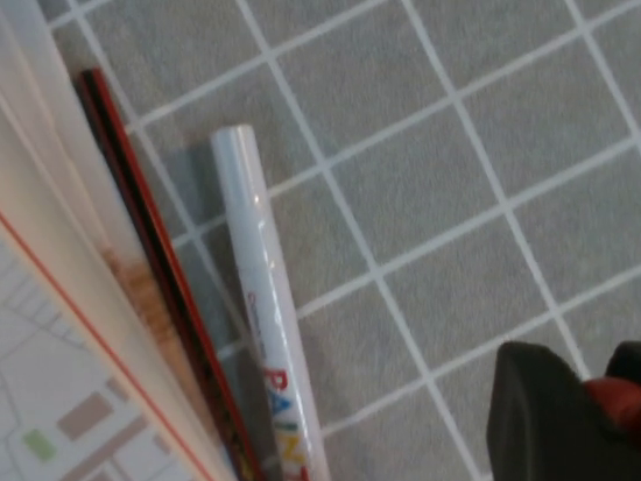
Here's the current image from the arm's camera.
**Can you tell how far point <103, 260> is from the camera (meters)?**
Around 0.218 m.

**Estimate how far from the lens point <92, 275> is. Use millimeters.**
Around 207 mm.

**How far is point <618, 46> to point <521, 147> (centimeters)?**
Around 4.5 cm.

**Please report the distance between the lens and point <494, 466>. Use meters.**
Around 0.116 m.

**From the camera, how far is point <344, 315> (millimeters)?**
Around 232 mm.

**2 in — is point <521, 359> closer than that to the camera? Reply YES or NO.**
NO.

